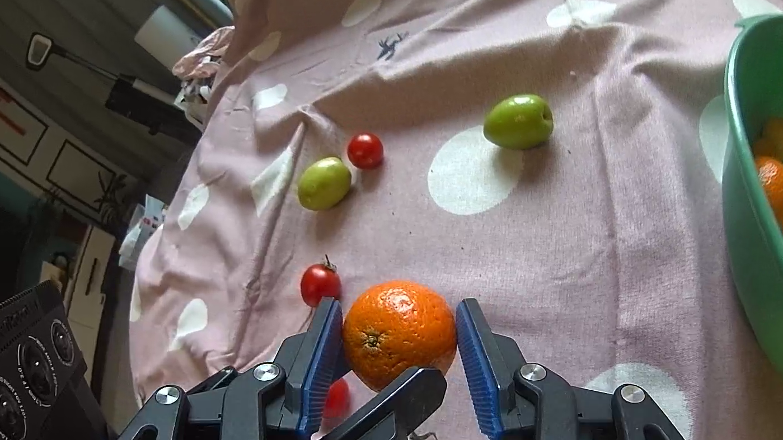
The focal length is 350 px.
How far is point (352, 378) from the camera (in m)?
0.198
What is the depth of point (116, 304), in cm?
148.3
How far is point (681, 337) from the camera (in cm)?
9.6
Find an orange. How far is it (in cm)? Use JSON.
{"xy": [399, 332], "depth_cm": 10.5}
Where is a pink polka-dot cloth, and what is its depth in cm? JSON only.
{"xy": [597, 261], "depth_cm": 15.0}
